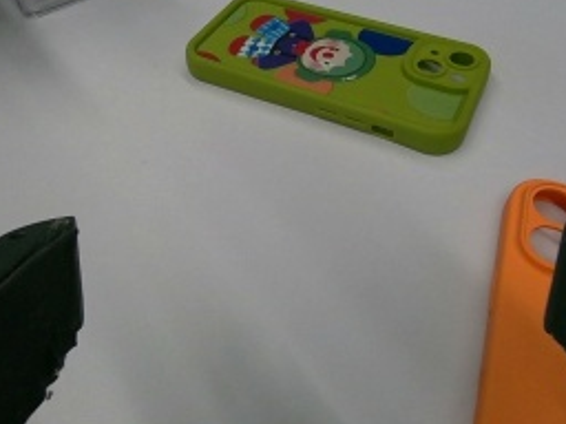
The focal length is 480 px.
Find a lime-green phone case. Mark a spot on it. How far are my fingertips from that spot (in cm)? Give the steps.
Where the fingertips would meet: at (303, 224), depth ≈ 11.2 cm
Lime-green phone case: at (390, 80), depth ≈ 24.0 cm
Forward = object depth - fingertip depth = 24.0 - 11.2 = 12.8 cm
Right of the fingertips ≈ 5.3 cm
Down from the fingertips ≈ -6.4 cm
Straight-line distance = sqrt(forward^2 + right^2 + down^2) = sqrt(12.8^2 + 5.3^2 + (-6.4)^2) = 15.3 cm
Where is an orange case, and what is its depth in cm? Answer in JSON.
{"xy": [547, 418], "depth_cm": 14.0}
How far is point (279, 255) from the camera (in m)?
0.193
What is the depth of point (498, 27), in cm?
28.1
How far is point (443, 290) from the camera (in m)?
0.179
